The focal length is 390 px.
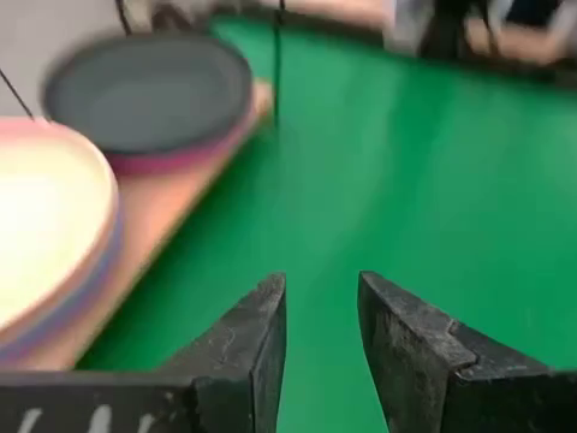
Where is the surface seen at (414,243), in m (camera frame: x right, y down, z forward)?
(0.116, 0.025, 0.358)

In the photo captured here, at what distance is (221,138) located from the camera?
33.1 centimetres

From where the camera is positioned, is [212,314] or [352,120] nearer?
[212,314]

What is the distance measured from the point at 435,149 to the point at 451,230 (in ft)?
0.393

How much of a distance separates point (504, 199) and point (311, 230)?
0.676 feet

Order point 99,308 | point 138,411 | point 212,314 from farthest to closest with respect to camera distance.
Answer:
point 212,314
point 99,308
point 138,411

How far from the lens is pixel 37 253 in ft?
0.879

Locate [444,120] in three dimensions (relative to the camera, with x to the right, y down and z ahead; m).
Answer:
(0.194, -0.119, 0.484)

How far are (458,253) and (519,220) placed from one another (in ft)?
0.275

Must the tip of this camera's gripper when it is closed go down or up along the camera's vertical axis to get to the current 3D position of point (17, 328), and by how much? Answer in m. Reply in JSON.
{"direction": "down", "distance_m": 0.042}

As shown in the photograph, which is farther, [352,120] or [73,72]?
[352,120]

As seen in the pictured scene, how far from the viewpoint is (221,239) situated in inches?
14.04

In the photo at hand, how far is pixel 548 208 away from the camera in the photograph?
39.3 cm

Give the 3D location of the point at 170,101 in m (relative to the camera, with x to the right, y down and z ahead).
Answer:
(-0.108, -0.105, 0.357)

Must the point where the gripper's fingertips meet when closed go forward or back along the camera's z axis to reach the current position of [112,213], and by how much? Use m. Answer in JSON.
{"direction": "forward", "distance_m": 0.154}

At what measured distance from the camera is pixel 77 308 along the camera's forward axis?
24.1 cm

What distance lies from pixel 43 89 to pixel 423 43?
0.501 meters

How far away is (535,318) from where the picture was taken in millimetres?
311

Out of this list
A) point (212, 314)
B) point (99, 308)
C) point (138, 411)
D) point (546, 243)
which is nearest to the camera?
point (138, 411)

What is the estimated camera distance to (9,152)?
1.052ft

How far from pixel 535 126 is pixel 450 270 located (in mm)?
270

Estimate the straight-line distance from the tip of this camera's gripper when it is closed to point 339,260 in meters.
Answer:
0.238

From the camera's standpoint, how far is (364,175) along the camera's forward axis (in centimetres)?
41.8

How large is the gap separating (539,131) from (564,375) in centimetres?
53.8

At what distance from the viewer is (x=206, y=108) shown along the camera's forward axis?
350mm

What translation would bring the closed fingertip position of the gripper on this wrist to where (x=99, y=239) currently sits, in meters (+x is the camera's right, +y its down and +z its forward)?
(-0.129, -0.005, 0.135)

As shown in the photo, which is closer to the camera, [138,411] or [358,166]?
[138,411]
